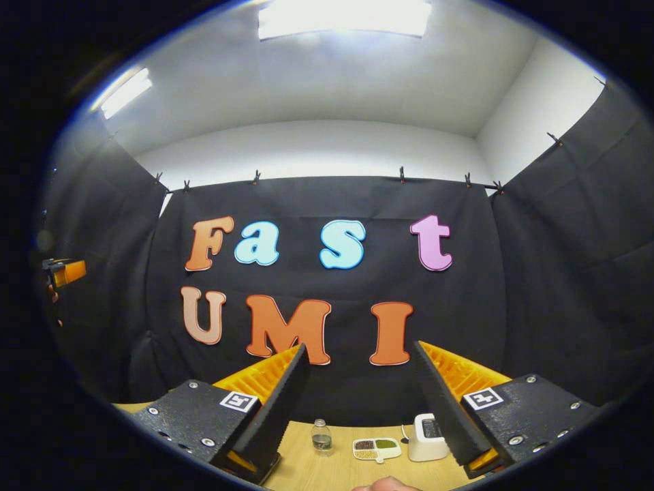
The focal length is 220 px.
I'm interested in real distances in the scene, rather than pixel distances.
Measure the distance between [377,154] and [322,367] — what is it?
4.873 ft

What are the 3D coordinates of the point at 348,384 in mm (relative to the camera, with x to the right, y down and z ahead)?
(47, 473, 525)

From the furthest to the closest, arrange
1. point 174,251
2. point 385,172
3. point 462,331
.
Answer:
point 385,172
point 174,251
point 462,331

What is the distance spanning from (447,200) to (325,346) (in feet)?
2.269

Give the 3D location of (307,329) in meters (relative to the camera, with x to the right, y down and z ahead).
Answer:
(-0.062, 0.271, 0.584)

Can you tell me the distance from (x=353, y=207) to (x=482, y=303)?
0.576 meters

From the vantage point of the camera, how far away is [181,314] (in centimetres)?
64.6

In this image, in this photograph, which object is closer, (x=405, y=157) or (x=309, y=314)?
(x=309, y=314)

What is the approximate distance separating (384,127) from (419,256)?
1.469 metres

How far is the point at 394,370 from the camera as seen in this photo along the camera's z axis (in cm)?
53.0

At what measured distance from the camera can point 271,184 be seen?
0.754 m

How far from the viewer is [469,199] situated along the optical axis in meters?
0.680

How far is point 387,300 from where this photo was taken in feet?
1.934

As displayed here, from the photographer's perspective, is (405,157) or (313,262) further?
(405,157)

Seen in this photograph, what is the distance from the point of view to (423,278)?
0.601 m

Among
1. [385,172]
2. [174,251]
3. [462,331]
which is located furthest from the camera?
[385,172]

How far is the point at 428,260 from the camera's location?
61.6cm

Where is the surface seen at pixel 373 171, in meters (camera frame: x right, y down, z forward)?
(0.300, -0.566, 1.357)

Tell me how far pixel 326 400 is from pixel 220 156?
1.810 metres

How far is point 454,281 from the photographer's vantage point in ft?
1.930

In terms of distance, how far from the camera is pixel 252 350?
22.59 inches

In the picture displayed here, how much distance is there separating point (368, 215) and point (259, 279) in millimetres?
417

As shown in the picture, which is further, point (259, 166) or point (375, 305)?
point (259, 166)
